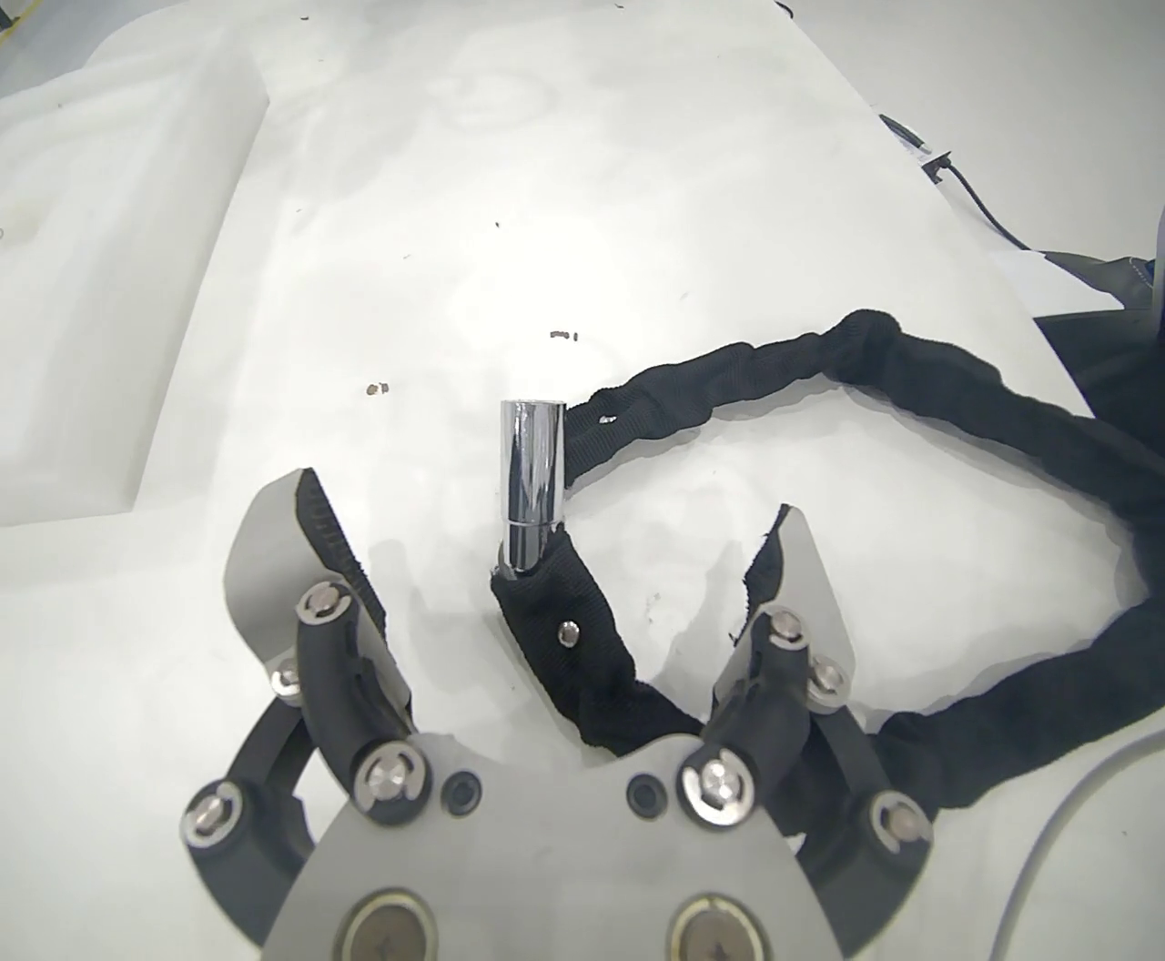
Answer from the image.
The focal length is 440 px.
Grasp planning: width of the chrome lock cylinder at pixel (534, 474)?
[A] 1.8 cm
[B] 8.5 cm
[C] 3.9 cm
-> A
Estimate the camera's range to the chrome lock cylinder at pixel (534, 474).
[A] 6.1 cm
[B] 12.0 cm
[C] 3.1 cm
-> B
Could you tell me how long the chrome lock cylinder at pixel (534, 474) is in the real world?
[A] 4.7 cm
[B] 8.4 cm
-> A
